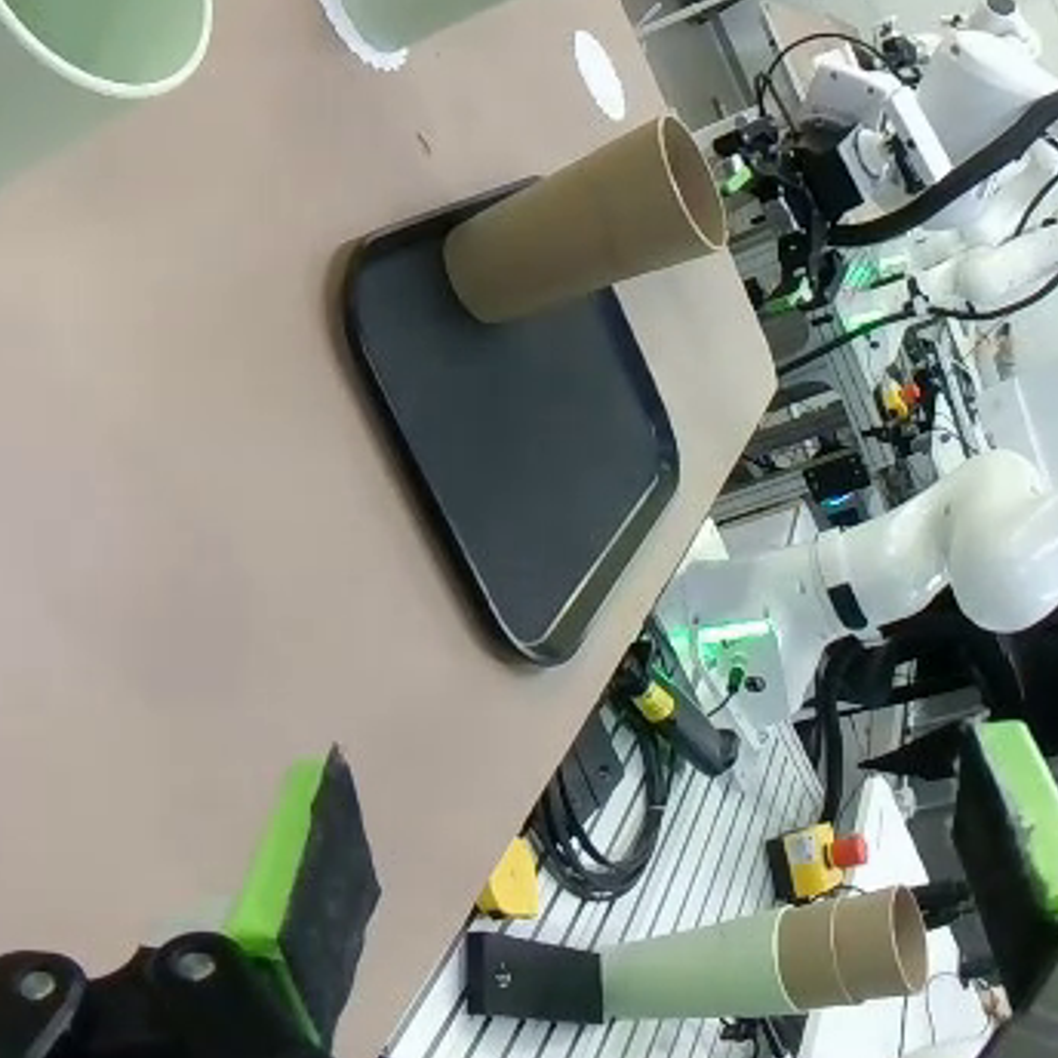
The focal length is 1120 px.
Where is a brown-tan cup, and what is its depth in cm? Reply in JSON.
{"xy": [635, 210], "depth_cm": 60.2}
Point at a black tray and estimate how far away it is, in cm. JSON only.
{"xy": [533, 432], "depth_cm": 69.2}
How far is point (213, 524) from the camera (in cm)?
42.4
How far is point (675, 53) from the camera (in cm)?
414.6
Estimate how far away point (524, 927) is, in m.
0.741
